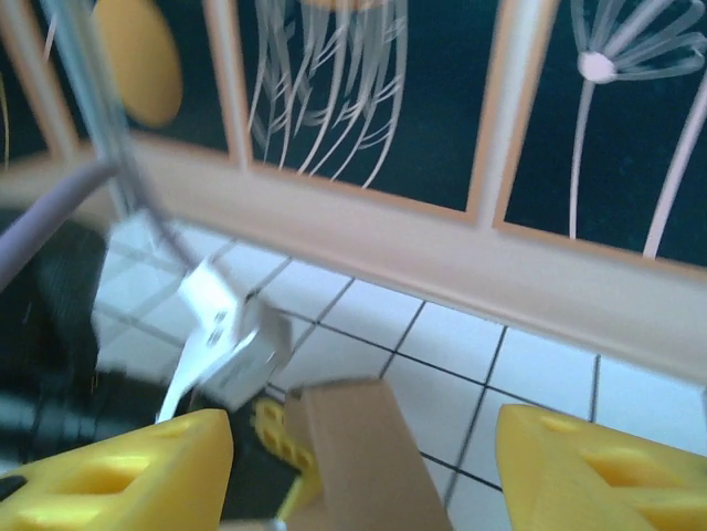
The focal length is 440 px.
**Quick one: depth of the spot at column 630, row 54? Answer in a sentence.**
In this image, the depth of the spot at column 630, row 54 is roughly 14.1 inches.

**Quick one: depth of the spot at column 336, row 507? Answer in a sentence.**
In this image, the depth of the spot at column 336, row 507 is roughly 6.7 inches.

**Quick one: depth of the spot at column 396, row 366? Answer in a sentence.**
In this image, the depth of the spot at column 396, row 366 is roughly 18.2 inches.

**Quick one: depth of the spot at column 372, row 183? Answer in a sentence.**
In this image, the depth of the spot at column 372, row 183 is roughly 21.2 inches.

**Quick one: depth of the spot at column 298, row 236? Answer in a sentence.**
In this image, the depth of the spot at column 298, row 236 is roughly 25.3 inches.

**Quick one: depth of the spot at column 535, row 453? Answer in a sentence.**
In this image, the depth of the spot at column 535, row 453 is roughly 2.9 inches.

